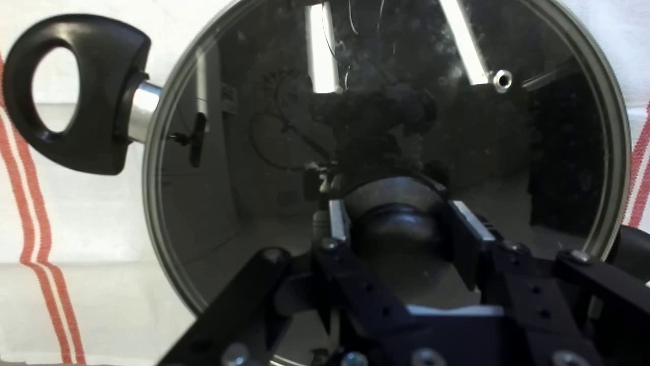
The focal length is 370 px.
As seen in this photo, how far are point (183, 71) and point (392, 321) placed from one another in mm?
145

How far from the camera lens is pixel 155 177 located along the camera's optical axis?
0.193 m

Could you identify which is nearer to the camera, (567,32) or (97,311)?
(567,32)

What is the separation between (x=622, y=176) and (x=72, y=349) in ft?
1.551

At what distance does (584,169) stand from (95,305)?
0.402 metres

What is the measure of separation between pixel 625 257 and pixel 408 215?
146mm

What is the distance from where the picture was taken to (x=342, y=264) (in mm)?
113

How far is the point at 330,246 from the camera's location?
12.4 centimetres

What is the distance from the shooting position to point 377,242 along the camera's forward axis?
0.140 m

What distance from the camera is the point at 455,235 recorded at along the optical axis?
0.504 ft

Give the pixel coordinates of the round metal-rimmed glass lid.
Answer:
(386, 137)

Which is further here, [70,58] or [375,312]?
[70,58]

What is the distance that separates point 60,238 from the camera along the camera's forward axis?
1.082 ft

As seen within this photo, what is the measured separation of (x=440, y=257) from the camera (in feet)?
0.465

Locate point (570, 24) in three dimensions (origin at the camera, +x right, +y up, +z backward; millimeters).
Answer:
(98, 64, -150)

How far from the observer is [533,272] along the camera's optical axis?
10.7cm

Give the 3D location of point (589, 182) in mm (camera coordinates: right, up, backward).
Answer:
(121, 1, -172)

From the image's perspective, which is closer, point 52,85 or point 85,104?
point 85,104
